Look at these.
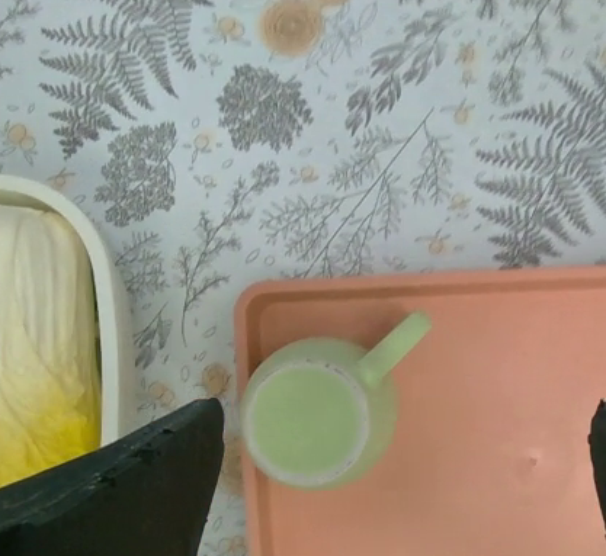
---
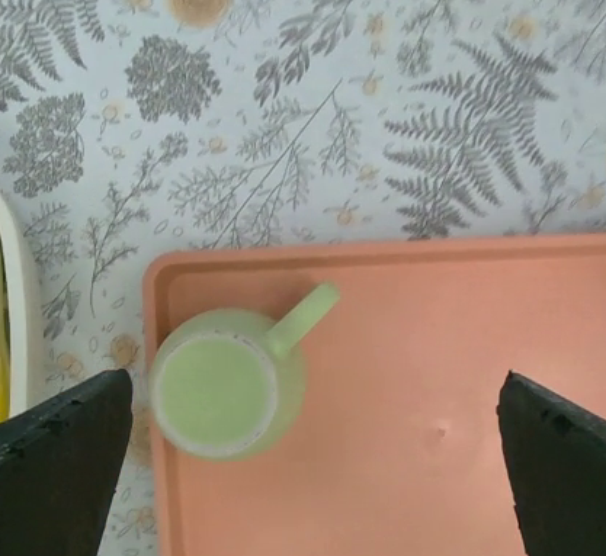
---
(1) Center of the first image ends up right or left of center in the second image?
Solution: Left
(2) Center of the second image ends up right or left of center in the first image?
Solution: Right
